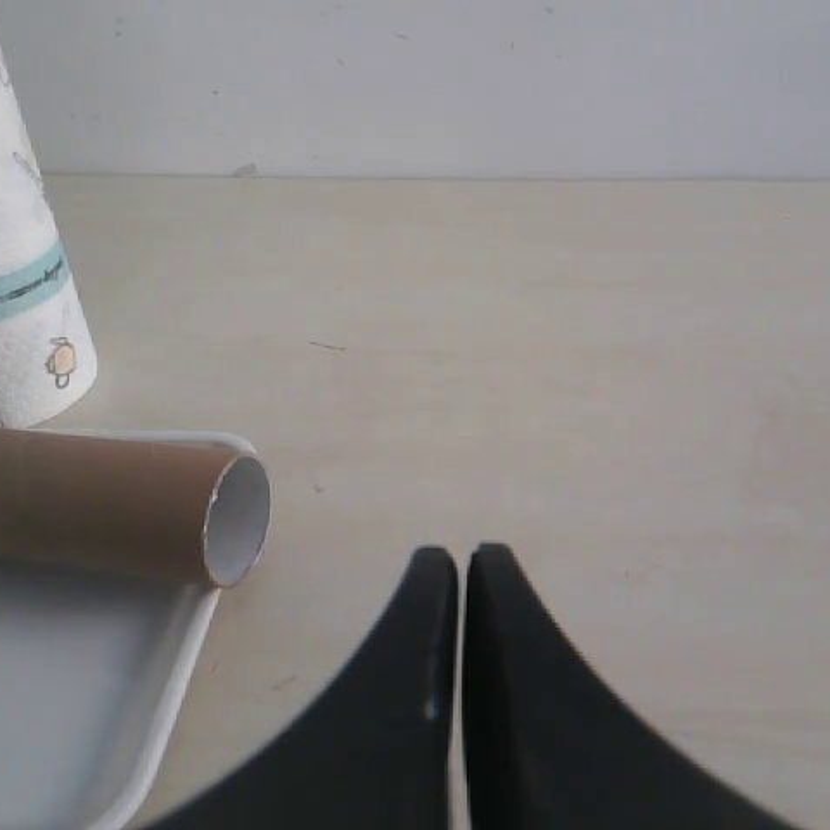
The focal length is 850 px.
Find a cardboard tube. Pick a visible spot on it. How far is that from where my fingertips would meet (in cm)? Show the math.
Where the fingertips would meet: pixel (465, 606), depth ≈ 12.0 cm
Cardboard tube: pixel (154, 510), depth ≈ 29.7 cm
Forward = object depth − fingertip depth = 29.7 − 12.0 = 17.7 cm
Right of the fingertips ≈ -10.9 cm
Down from the fingertips ≈ 1.4 cm
Total distance = √(forward² + right² + down²) = √(17.7² + (-10.9)² + 1.4²) = 20.8 cm
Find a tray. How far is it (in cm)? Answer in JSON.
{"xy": [54, 673], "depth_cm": 30.8}
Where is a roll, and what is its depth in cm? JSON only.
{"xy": [6, 341], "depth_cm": 39.7}
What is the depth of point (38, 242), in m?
0.397
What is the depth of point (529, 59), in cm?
60.1
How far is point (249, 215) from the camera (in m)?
0.617
